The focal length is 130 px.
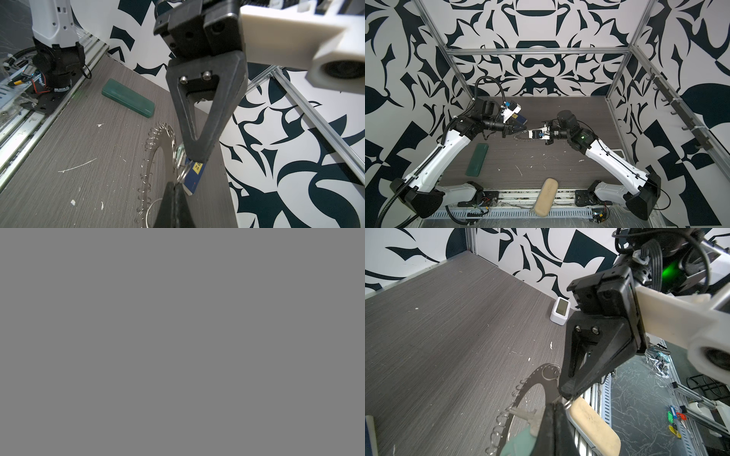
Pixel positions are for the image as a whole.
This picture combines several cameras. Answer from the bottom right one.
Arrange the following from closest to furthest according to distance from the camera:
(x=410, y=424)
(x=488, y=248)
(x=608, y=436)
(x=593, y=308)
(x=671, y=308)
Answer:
(x=671, y=308) → (x=593, y=308) → (x=410, y=424) → (x=608, y=436) → (x=488, y=248)

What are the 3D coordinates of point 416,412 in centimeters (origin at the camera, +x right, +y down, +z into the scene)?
(-29.2, 14.6, 31.8)

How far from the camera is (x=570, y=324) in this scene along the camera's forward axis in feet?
0.491

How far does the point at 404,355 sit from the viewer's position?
0.365 meters

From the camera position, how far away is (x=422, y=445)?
0.296 metres

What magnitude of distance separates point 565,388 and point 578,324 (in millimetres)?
64

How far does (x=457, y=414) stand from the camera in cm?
33.8

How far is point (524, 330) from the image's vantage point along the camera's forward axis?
53.8 cm

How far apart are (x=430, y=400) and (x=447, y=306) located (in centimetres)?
29.5

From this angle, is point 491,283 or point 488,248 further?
point 488,248

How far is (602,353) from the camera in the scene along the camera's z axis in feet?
0.367

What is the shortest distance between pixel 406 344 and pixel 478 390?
0.739 feet

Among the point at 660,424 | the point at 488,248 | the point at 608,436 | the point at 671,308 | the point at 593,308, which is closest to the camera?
the point at 671,308

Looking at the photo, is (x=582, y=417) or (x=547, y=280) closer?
(x=582, y=417)

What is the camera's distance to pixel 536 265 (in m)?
0.687

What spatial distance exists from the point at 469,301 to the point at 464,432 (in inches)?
16.04

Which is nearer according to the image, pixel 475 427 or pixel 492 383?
pixel 475 427

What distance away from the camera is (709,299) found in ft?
0.263

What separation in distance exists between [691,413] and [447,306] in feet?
3.556

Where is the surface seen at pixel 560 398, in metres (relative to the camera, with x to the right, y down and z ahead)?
(0.012, 0.047, 0.119)

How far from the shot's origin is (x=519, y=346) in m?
0.493

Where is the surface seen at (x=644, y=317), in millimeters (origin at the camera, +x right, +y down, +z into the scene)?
(95, -22, 123)

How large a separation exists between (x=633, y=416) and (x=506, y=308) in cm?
63.4
